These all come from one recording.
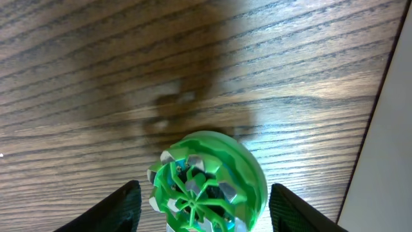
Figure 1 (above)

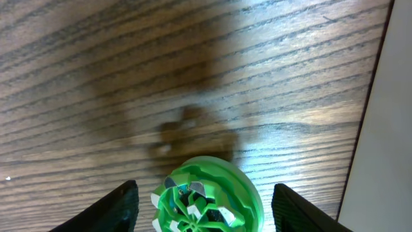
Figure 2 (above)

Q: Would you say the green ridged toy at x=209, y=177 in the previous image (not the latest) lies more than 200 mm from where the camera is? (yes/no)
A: no
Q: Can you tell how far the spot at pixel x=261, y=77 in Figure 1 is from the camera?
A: 94 mm
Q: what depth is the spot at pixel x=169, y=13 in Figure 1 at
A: 80 mm
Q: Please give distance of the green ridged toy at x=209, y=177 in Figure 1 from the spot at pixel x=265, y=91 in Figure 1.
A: 46 mm
